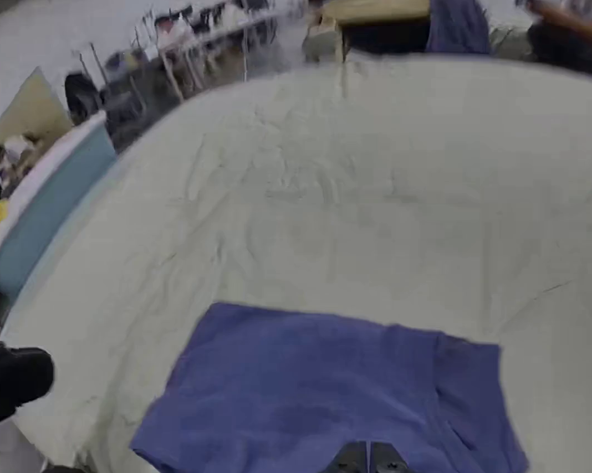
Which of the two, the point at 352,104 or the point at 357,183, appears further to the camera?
the point at 352,104

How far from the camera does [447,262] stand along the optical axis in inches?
10.96

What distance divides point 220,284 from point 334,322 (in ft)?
0.518

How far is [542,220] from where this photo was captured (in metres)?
0.277

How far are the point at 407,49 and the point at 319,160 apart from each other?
810 mm

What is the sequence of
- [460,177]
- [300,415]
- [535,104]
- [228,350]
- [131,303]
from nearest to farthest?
[300,415]
[228,350]
[460,177]
[131,303]
[535,104]

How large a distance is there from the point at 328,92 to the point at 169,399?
70.1cm

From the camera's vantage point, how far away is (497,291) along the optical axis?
0.780ft

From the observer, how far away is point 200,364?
0.840 ft

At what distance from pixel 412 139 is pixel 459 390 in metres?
0.389

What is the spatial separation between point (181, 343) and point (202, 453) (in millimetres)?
145

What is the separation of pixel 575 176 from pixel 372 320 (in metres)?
0.352

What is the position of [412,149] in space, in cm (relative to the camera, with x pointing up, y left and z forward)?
(13.4, -16.3, 43.8)

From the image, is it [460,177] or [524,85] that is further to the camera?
[524,85]

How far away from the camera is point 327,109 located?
0.634 meters

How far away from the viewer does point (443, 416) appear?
0.172m

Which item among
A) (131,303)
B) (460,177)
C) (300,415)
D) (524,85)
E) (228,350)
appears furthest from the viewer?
(524,85)

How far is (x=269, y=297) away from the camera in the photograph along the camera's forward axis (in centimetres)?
32.2

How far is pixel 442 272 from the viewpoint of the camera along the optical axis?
10.71 inches

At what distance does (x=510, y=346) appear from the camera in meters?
0.199

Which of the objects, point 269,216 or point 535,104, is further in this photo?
point 535,104

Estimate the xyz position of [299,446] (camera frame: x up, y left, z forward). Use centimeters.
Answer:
(-14.4, 0.4, 18.6)

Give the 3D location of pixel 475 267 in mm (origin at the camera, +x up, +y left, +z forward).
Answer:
(-24, -169, 264)
